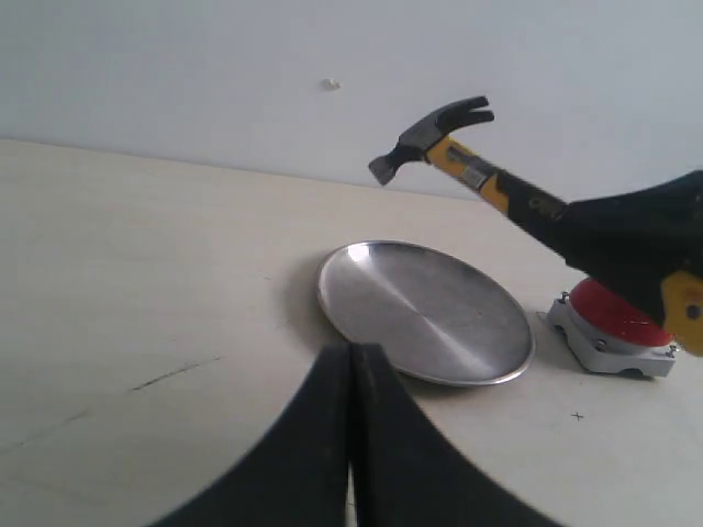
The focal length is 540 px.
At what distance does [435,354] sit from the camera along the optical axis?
45.0cm

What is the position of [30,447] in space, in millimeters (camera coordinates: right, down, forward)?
(-178, 116, 304)

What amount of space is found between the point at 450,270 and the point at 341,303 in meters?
0.142

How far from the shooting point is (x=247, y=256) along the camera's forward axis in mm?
519

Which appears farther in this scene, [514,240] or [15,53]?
[514,240]

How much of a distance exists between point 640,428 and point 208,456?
1.104 ft

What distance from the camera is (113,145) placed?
64.1 cm

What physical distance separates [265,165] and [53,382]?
1.319ft

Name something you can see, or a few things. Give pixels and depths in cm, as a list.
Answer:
- plate (423, 312): 50.0 cm
- red button (617, 314): 48.1 cm

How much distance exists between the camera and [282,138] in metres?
0.679

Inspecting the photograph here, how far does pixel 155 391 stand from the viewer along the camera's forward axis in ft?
1.168

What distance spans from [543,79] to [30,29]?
59.4 cm

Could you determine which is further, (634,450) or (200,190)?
(200,190)

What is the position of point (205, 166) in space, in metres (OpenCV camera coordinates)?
(-0.178, -0.090, 0.672)

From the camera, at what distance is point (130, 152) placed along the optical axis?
2.130ft

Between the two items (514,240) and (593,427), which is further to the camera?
(514,240)

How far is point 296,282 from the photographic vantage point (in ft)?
1.638

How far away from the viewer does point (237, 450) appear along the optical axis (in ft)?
1.088
